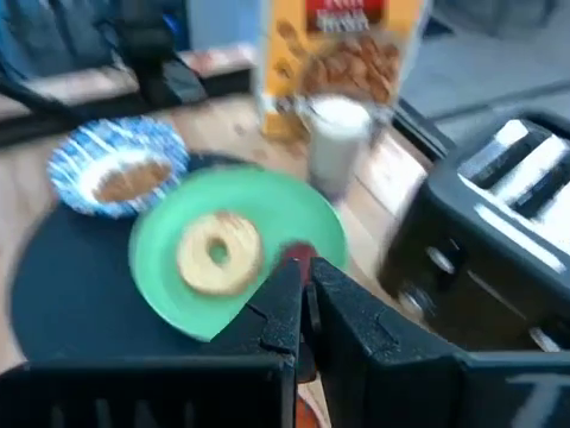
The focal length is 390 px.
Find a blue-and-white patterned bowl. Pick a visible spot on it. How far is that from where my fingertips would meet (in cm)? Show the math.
Where the fingertips would meet: pixel (316, 278), depth ≈ 10.9 cm
Blue-and-white patterned bowl: pixel (114, 143), depth ≈ 58.2 cm
Ahead = object depth − fingertip depth = 58.2 − 10.9 = 47.3 cm
Right of the fingertips ≈ -25.9 cm
Down from the fingertips ≈ -12.3 cm
Total distance = √(ahead² + right² + down²) = √(47.3² + (-25.9)² + (-12.3)²) = 55.3 cm
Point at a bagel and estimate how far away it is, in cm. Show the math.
Location: (222, 230)
Edges: (177, 253), (261, 253)
Size in pixels = 261 − 177 = 84 px
True size ≈ 10.0 cm
Depth = focal length × true size / size in pixels = 390 × 10.0 / 84 = 46.4 cm
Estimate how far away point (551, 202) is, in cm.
35.7
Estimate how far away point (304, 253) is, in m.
0.426
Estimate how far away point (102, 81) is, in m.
0.731
